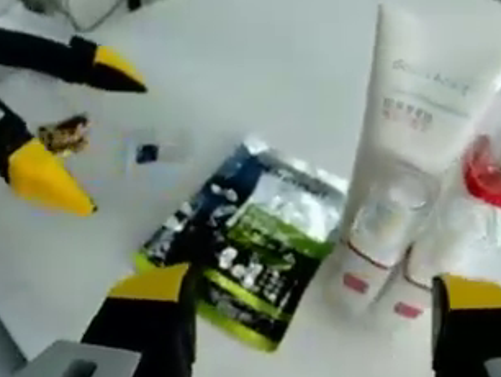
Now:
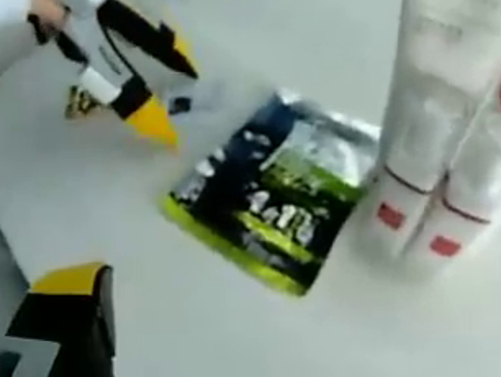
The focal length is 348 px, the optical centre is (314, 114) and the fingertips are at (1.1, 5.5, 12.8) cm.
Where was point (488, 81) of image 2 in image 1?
[454, 164]
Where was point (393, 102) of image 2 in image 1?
[358, 179]
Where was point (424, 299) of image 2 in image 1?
[388, 356]
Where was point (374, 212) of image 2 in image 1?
[339, 275]
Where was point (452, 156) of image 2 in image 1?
[415, 234]
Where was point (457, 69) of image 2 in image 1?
[424, 154]
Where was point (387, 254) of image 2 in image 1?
[352, 314]
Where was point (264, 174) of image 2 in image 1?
[231, 231]
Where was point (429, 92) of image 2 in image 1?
[395, 175]
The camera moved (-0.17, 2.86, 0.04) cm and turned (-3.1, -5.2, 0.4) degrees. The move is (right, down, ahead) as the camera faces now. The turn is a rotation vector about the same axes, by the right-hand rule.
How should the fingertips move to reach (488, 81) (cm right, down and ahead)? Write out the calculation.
Same point in image 1: (454, 164)
Lens distortion: too large to triangulate
Depth by eye: about 14.4 cm
Right of the camera: about 7.9 cm
Down from the camera: about -1.5 cm
From the fingertips = (right, down, depth) - fingertips = (7.9, -1.5, 14.4) - (1.1, 5.5, 12.8) = (6.8, -7.0, 1.6) cm
If I closed now, would that point be between the fingertips? no
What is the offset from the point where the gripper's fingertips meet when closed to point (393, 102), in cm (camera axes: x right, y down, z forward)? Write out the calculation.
Same point in image 1: (358, 179)
Lens distortion: small
Corrected for the turn = (358, 179) rotated by (3.1, 5.2, -0.4) degrees = (390, 160)
Disparity in y = 160 - 102 = 58 px
Pixels from centre = 160 - 114 = 46 px
Depth = (focal length * move down - pixels from centre * move ahead) / disparity = (348 * 2.86 - 46 * 0.04) / 58 = (995.28 - 1.84) / 58 = 993.44 / 58 = 17.1 cm
Right of the camera = (x - centre x) * depth / focal length = (393 - 314) * 17.1 / 348 = 3.9 cm
Down from the camera = (y - centre y) * depth / focal length = (102 - 114) * 17.1 / 348 = -0.6 cm
From the fingertips = (right, down, depth) - fingertips = (3.9, -0.6, 17.1) - (1.1, 5.5, 12.8) = (2.8, -6.1, 4.3) cm
If I closed now, would that point be between the fingertips? no
